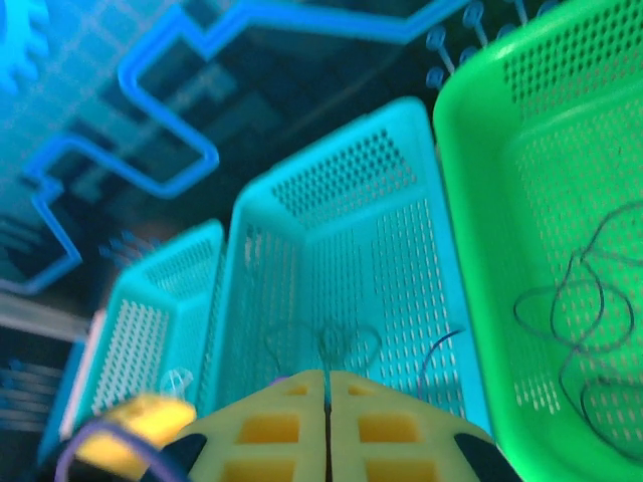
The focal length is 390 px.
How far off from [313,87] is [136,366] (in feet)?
1.57

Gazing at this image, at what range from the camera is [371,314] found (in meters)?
0.43

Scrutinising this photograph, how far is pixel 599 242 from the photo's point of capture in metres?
0.33

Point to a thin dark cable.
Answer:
(327, 346)

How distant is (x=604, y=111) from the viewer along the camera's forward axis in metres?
0.37

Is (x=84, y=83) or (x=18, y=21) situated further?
(x=84, y=83)

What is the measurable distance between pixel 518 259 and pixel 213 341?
0.32 meters

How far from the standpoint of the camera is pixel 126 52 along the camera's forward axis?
1.264 ft

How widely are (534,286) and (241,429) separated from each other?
0.33m

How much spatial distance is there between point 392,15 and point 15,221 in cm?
62.0

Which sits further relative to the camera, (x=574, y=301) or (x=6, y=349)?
(x=6, y=349)

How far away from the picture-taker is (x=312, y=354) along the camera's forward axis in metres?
0.45

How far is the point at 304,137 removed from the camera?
47.6cm

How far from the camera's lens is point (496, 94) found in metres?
0.38

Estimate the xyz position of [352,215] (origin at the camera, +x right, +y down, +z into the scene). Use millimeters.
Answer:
(37, -38, 505)

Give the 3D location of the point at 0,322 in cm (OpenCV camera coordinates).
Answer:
(-67.0, 16.2, 80.9)

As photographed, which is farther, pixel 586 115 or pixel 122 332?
pixel 122 332

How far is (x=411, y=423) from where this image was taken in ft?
0.23
